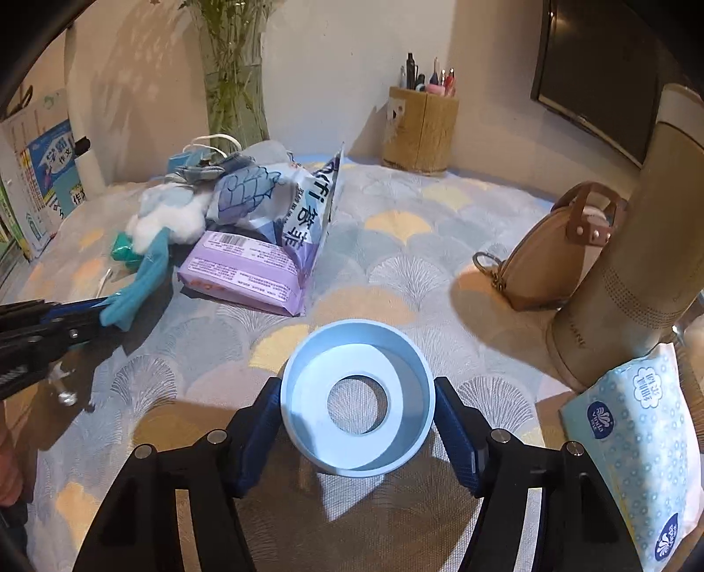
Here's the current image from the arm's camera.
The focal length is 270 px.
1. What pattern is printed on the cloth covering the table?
Fan or scallop shapes
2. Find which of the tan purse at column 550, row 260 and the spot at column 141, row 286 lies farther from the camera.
The tan purse
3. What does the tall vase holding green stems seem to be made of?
Clear glass
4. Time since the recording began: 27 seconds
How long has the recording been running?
The recording has been running for 27 seconds.
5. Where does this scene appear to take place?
It appears to be indoors, in a room with pale walls and a dark screen.
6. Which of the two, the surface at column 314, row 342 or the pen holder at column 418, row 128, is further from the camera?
The pen holder at column 418, row 128
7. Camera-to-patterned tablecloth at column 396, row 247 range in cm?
About 20.5 centimeters
